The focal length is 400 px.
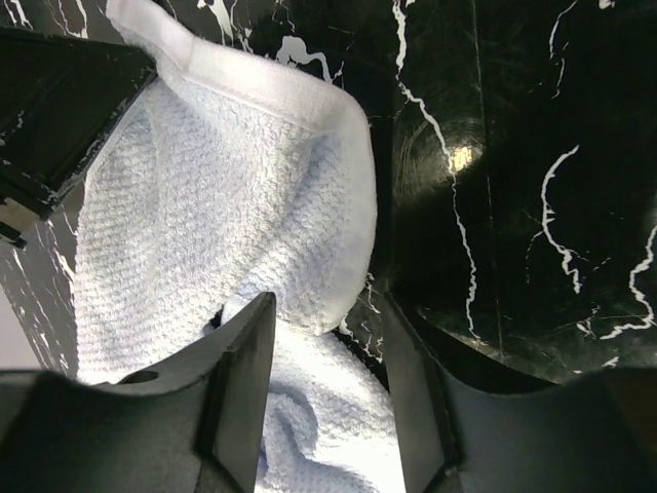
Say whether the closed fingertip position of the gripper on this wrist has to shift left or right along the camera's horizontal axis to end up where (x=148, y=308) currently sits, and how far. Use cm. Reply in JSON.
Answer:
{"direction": "left", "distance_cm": 7.8}

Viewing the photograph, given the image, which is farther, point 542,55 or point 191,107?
point 191,107

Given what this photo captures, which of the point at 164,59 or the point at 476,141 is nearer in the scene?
the point at 476,141

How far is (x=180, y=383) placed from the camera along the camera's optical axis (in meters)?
0.069

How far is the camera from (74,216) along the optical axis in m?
0.293

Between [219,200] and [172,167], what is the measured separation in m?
0.028

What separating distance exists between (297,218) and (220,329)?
0.054 metres

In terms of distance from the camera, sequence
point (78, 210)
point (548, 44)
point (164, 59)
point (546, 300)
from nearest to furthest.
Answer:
point (548, 44) < point (546, 300) < point (164, 59) < point (78, 210)

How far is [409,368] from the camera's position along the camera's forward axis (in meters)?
0.097

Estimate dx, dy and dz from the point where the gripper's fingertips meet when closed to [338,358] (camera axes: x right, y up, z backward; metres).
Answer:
(0.004, -0.026, -0.019)

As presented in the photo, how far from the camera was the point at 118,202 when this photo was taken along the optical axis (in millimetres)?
186

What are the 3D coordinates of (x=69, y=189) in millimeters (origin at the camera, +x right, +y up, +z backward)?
(-93, 22, -141)

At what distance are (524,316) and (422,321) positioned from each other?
0.120ft

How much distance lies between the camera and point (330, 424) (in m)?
0.178

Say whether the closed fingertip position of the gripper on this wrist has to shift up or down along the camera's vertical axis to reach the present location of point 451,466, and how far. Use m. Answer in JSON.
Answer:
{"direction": "down", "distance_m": 0.017}

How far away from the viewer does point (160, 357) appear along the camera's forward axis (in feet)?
0.568

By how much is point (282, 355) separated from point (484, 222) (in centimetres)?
10.9

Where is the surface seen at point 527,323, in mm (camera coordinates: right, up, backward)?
(60, -22, -124)

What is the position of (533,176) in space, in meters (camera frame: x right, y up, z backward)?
(0.054, 0.020, -0.108)

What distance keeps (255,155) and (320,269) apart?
4.7cm

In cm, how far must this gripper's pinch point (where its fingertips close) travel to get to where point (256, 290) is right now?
3.2

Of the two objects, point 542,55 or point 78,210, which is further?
point 78,210

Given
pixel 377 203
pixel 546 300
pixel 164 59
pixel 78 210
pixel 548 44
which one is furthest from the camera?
pixel 78 210

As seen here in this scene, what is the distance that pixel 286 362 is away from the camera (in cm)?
18.5

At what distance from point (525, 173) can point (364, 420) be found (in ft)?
0.387

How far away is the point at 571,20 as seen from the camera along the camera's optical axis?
9.2cm

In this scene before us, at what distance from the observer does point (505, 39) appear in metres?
0.101
